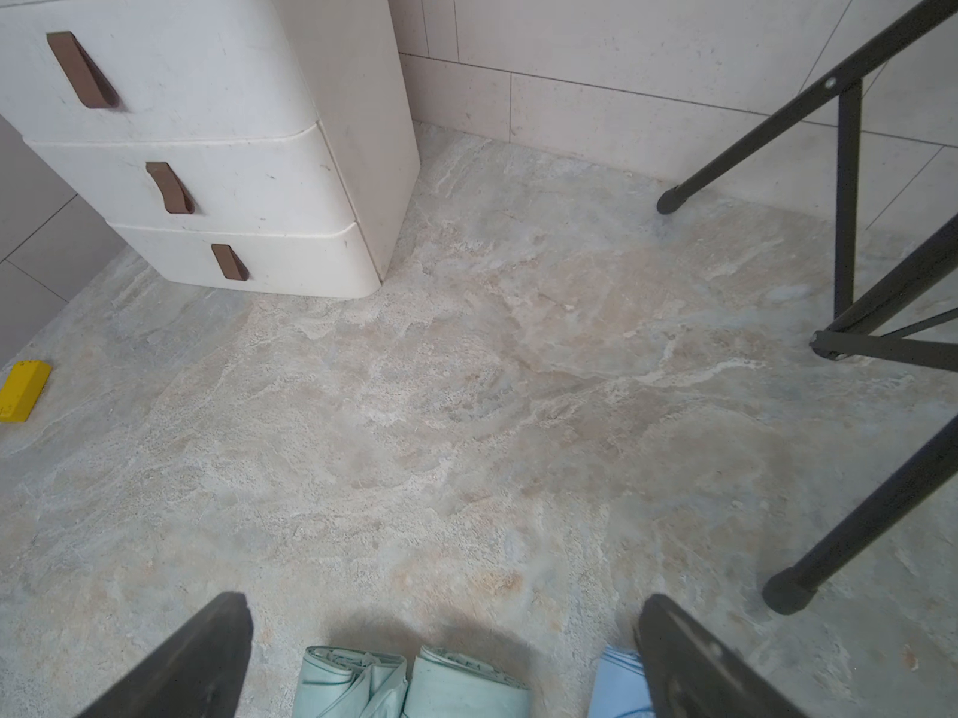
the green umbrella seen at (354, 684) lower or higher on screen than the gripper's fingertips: lower
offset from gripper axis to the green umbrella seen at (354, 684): 0.049m to the left, then 0.158m down
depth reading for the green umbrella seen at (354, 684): 0.228m
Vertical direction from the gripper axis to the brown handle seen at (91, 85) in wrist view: up
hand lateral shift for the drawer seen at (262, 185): 0.138m to the left
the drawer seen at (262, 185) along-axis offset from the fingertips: 0.274m
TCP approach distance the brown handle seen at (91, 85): 0.247m
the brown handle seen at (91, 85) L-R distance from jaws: 0.227m to the left
